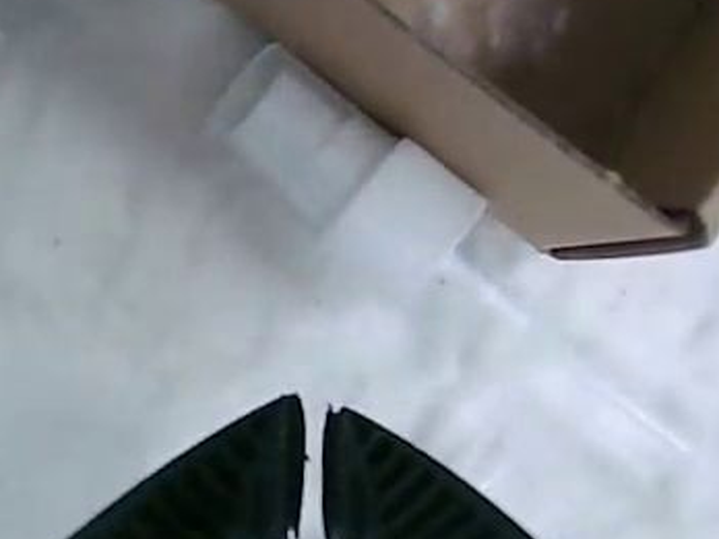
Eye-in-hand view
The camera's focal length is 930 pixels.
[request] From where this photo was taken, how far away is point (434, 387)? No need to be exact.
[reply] Depth: 17 cm.
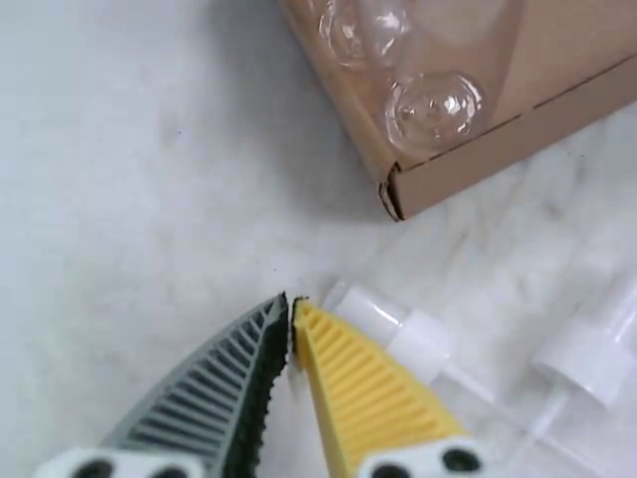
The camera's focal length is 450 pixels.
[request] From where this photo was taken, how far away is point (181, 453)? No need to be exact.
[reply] Depth: 8 cm.
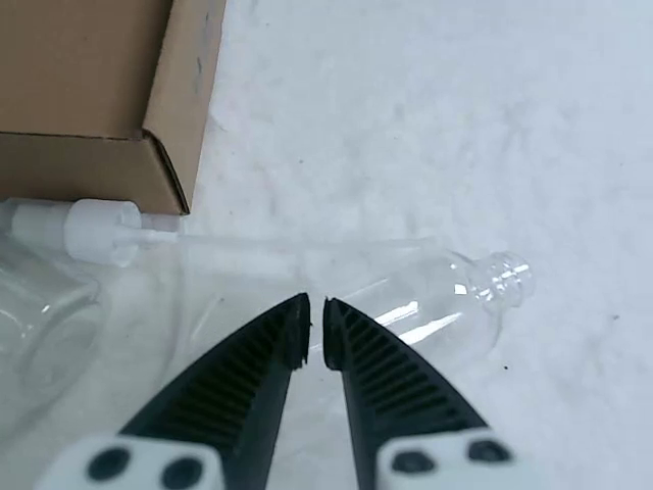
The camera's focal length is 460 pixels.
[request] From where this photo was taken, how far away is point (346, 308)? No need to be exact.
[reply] Depth: 13 cm.
